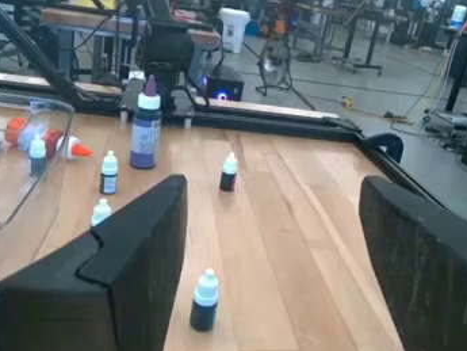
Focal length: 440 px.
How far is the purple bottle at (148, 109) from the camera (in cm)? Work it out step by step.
Actual size ≈ 12.1 cm
Endpoints: (143, 169), (151, 75)
Size in pixels = √((151 − 143)² + (169 − 75)²) = 94 px
Depth = focal length × actual size / size in pixels = 440 × 12.1 / 94 = 56.6 cm
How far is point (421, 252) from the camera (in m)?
0.079
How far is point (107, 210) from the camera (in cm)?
39.3
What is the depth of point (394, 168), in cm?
69.5
